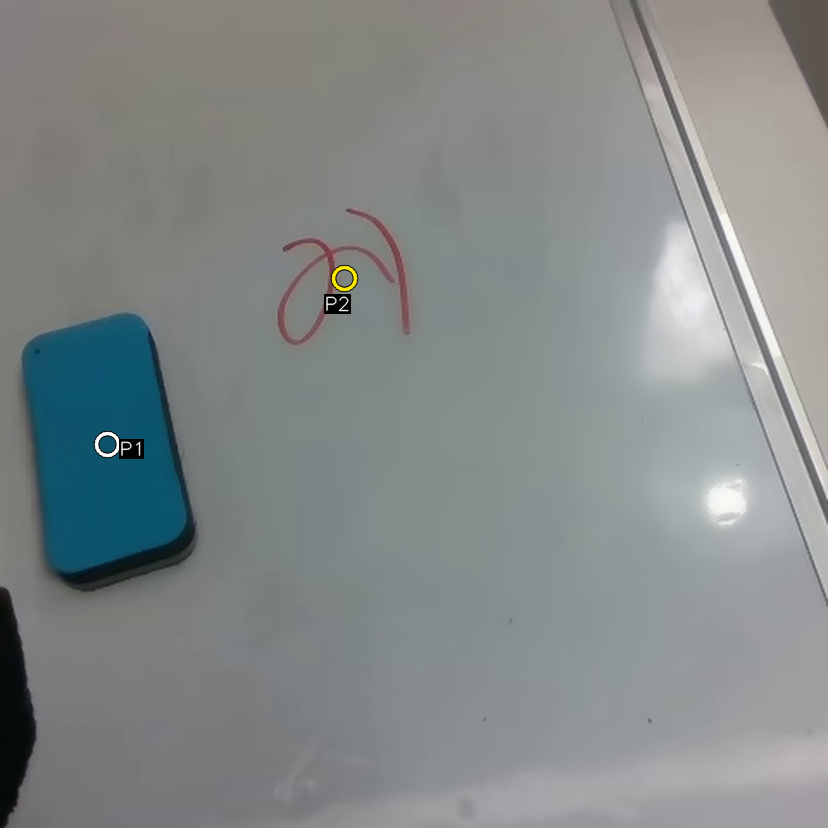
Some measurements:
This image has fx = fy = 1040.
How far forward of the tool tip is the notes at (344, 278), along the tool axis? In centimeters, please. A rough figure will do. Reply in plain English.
Approx. 35 centimetres.
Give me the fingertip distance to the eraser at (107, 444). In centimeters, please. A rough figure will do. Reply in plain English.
31 centimetres.
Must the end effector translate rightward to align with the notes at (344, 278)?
No
